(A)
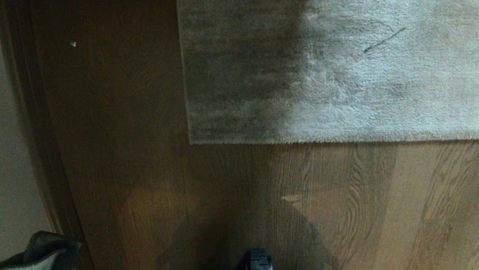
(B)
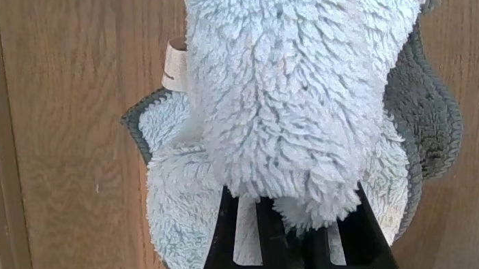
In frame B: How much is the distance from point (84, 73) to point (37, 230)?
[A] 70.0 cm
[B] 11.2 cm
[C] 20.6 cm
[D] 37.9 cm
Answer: C
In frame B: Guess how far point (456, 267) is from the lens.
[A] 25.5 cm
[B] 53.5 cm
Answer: B
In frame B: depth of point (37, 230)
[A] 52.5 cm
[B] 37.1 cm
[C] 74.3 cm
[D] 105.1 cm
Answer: A
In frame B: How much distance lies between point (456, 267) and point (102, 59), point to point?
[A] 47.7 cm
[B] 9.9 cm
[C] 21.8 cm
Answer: A
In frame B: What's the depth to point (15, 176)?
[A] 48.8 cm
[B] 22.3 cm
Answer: A
